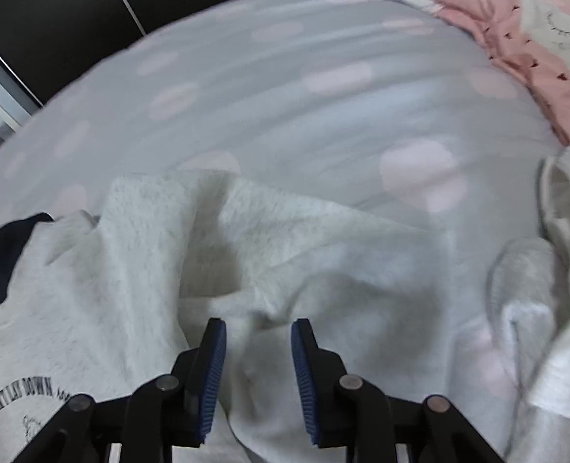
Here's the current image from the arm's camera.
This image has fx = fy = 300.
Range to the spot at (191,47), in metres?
0.377 m

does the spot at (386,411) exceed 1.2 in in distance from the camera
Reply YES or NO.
YES

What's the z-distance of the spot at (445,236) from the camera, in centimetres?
17.3 cm

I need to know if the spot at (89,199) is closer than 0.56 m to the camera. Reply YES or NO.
YES

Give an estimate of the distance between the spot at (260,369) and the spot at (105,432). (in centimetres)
10.1 cm

